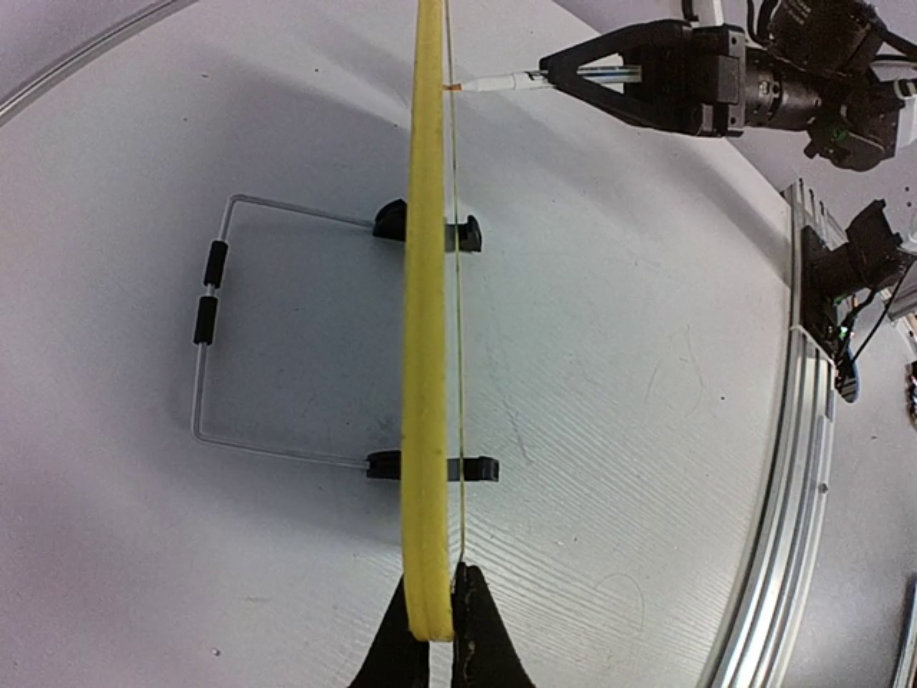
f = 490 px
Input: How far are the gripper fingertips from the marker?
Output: 26 cm.
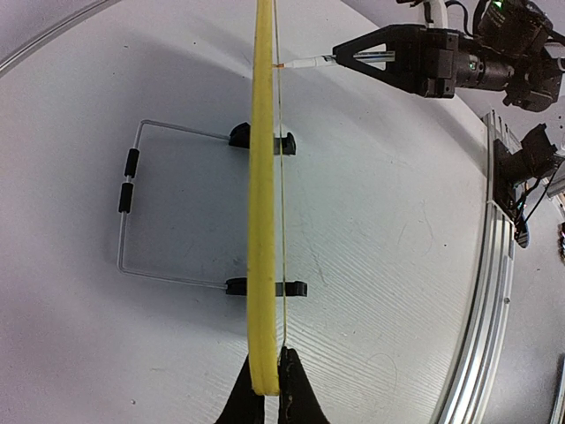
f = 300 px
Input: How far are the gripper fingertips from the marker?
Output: 26 cm.
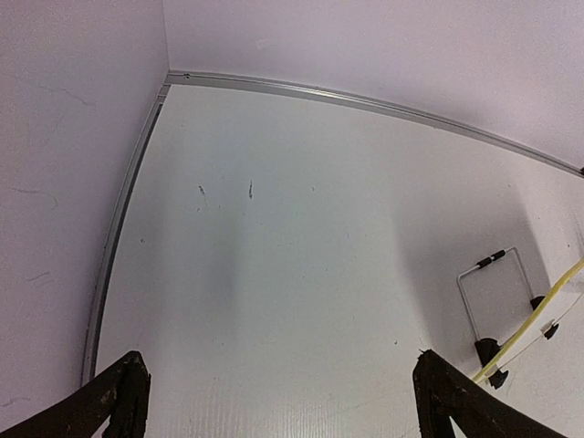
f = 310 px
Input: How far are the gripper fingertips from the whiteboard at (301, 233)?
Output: 29 cm.
